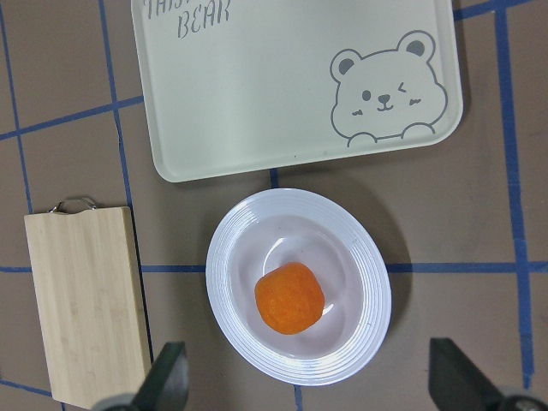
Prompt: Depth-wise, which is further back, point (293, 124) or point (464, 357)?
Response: point (293, 124)

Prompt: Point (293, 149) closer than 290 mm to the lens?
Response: no

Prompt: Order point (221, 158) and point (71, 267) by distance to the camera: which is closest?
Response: point (221, 158)

